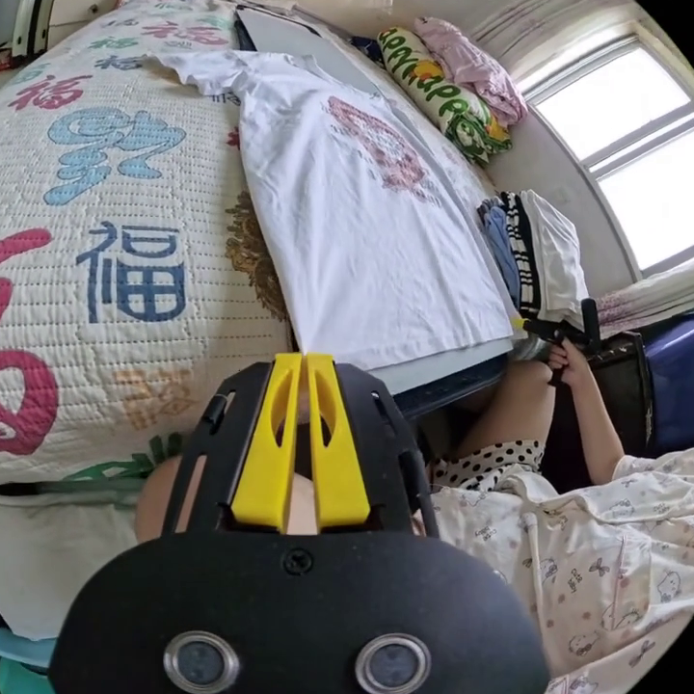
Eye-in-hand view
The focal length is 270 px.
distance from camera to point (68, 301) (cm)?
about 14.5 cm
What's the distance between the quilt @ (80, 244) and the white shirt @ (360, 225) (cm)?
about 37.0 cm
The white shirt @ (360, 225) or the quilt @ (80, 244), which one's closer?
the quilt
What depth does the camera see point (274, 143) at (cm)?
about 35.0 cm
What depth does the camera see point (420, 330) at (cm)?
about 42.3 cm
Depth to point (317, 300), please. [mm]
about 309 mm
